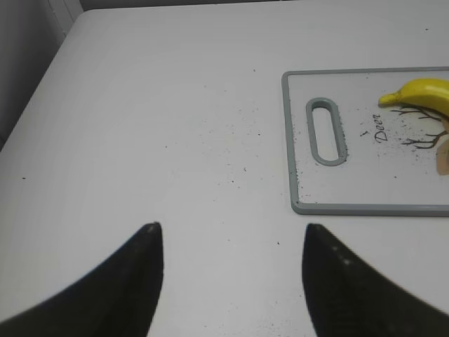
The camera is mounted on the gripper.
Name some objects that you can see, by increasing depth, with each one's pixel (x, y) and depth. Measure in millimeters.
- gray cutting board: [380, 175], 383 mm
- yellow banana: [433, 94], 415 mm

